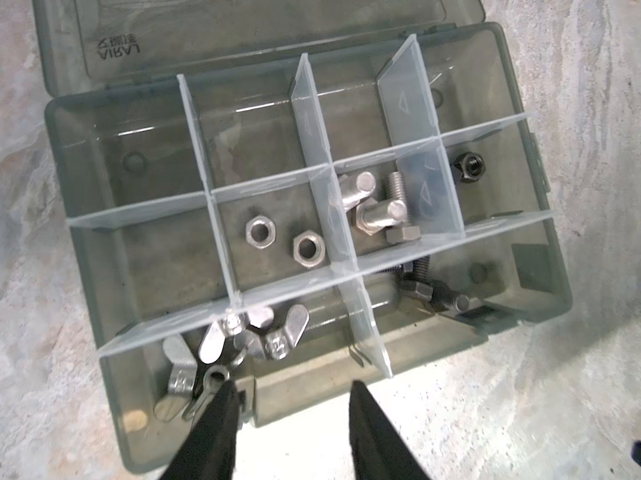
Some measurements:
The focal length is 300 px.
Would sliding the gripped nut located at (470, 165) leftward in the image start closing the horizontal gap to the silver nut located at (309, 245)?
A: no B: yes
B
Is the gripped nut located at (470, 165) most distant from the right or left edge of the photo?
A: left B: right
A
